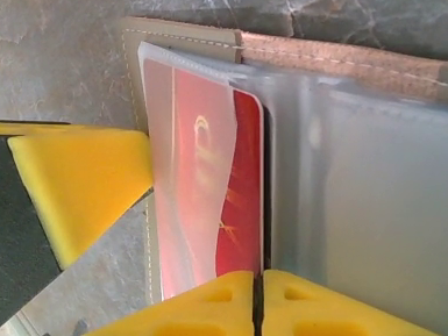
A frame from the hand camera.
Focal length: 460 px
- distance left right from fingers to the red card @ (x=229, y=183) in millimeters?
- 7 mm left
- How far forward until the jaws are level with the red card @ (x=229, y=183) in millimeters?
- 17 mm
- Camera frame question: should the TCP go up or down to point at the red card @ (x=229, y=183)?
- up
